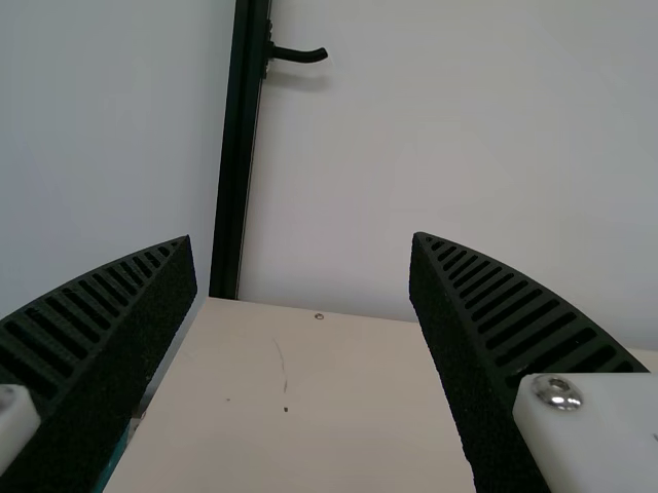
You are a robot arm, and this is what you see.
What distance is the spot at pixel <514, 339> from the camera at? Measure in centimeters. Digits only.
8.4
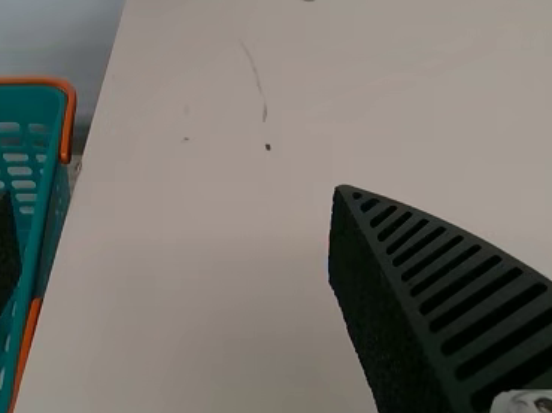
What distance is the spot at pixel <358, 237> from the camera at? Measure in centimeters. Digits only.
11.6
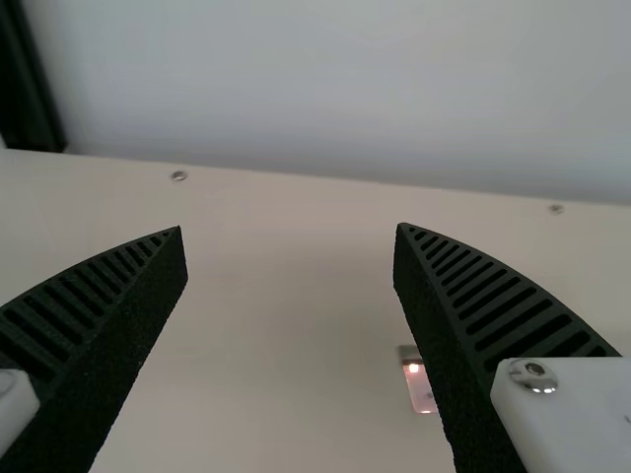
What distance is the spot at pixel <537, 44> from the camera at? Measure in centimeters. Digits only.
38.9
